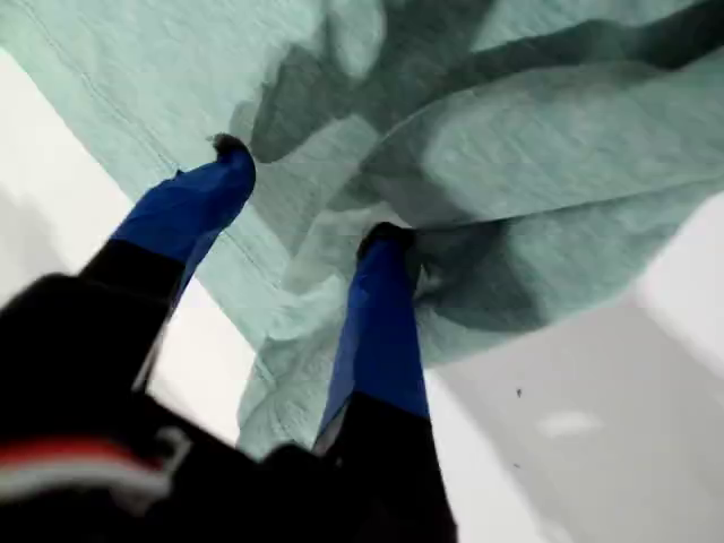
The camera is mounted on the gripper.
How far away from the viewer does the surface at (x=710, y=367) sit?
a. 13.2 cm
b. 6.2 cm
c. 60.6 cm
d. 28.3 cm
a

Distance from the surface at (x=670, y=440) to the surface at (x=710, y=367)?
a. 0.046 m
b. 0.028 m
b

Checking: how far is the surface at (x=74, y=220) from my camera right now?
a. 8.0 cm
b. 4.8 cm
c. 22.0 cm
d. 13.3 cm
c

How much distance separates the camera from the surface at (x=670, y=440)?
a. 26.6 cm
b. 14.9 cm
b

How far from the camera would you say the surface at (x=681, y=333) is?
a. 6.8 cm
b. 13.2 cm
b

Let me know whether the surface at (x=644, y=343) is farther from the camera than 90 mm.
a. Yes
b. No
a

